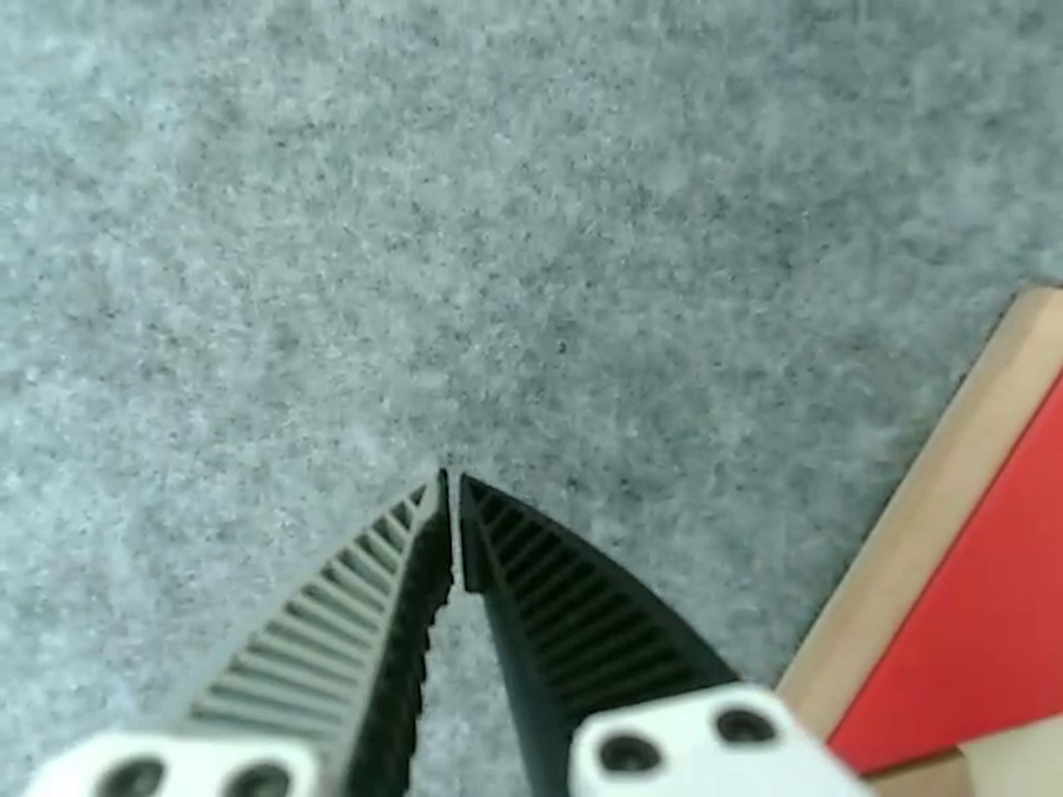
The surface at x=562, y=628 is 2 inches above the work surface.
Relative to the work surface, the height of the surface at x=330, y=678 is 3 inches.
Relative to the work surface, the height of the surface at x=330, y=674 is 3 inches.
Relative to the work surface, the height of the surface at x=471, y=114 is 0 inches.
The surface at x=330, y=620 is 2 inches above the work surface.
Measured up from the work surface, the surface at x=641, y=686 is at 3 inches.
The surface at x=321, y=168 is 0 inches above the work surface.
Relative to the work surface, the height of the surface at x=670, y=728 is 3 inches.
